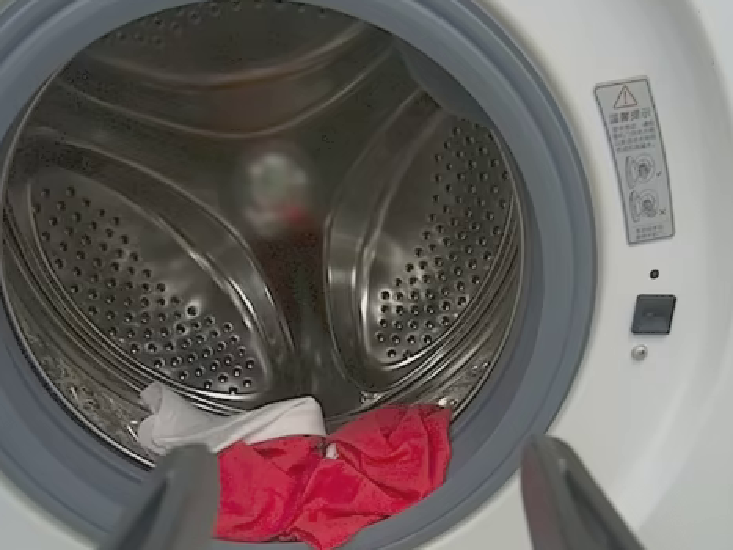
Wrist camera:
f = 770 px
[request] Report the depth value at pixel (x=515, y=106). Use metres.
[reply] 0.363 m.
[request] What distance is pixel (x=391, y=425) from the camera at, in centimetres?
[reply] 49.0 cm.
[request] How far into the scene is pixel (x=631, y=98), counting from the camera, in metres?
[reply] 0.367 m.
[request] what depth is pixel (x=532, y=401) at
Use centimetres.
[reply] 41.0 cm.
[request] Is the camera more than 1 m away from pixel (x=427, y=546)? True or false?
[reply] False.
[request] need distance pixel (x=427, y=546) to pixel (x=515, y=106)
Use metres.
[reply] 0.247 m.
